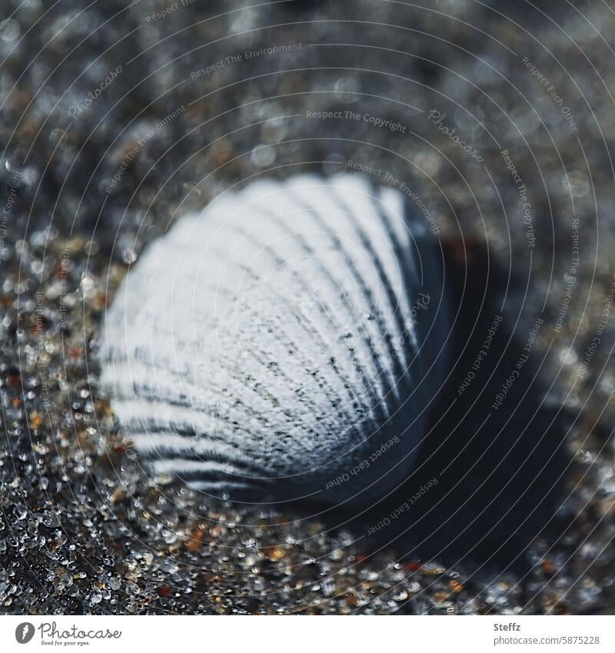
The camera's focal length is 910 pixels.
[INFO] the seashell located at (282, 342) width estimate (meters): 0.02
